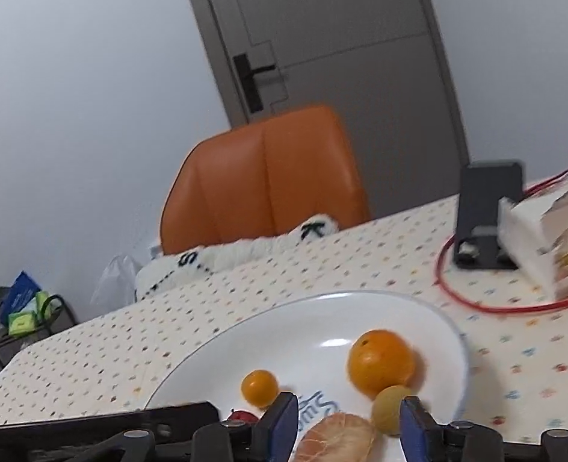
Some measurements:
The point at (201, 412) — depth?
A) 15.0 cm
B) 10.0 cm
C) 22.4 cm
A) 15.0 cm
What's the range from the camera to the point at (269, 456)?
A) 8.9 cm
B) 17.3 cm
A) 8.9 cm
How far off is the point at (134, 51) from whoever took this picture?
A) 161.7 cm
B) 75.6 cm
A) 161.7 cm
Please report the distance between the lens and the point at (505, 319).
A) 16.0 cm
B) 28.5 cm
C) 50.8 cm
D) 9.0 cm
B) 28.5 cm
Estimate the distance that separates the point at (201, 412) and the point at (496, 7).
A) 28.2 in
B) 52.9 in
B) 52.9 in
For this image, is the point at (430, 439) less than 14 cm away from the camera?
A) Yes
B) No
A) Yes
